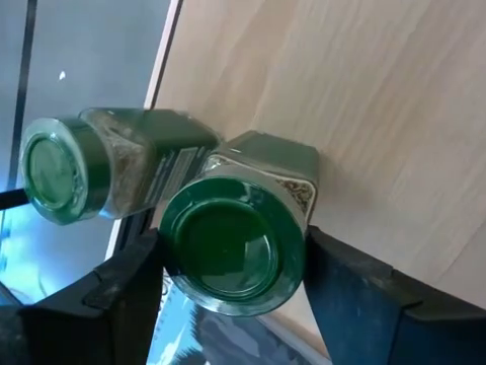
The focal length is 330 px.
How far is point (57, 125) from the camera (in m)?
0.119
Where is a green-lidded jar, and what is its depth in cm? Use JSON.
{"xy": [111, 158], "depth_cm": 12.9}
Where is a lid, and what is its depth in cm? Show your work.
Location: (64, 158)
Edge pixels: (23, 172), (110, 169)
Apparent size = sqrt((110 - 23)**2 + (172 - 169)**2) = 87 px
Real size ~ 3.4 cm
Distance = focal length * real size / apparent size = 330 * 3.4 / 87 = 12.9 cm
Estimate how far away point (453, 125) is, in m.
0.143
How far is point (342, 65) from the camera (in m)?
0.159
